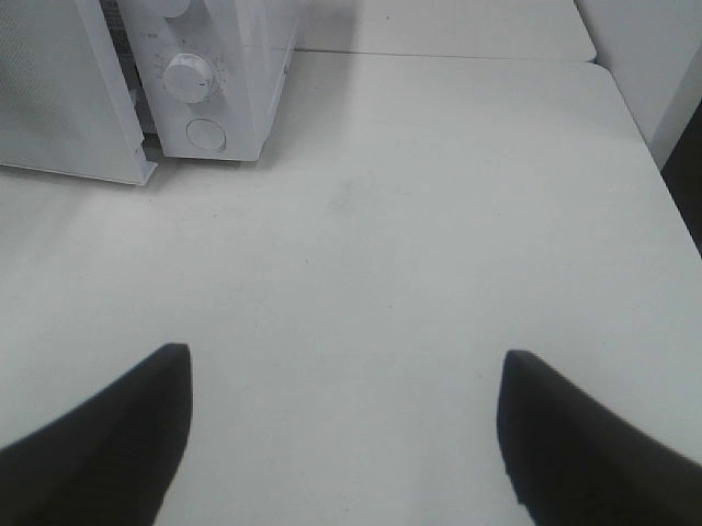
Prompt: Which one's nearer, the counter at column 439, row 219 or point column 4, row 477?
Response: Point column 4, row 477

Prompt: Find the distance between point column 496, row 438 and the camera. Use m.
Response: 0.364 metres

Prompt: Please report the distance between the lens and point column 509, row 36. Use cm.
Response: 71.7 centimetres

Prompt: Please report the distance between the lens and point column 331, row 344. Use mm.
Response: 411 millimetres

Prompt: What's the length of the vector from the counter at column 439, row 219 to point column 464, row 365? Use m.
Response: 0.149 metres

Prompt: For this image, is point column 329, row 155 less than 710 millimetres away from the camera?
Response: Yes

